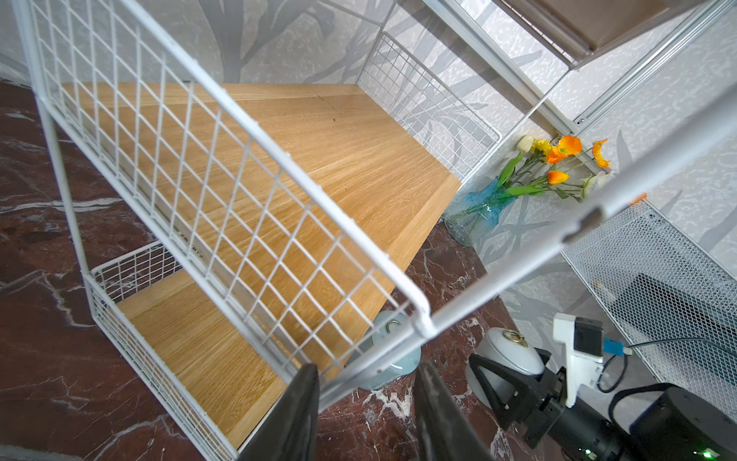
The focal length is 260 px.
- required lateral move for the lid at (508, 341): Right.
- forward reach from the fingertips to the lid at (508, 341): 18.7 cm.
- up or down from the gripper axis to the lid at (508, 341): Down.
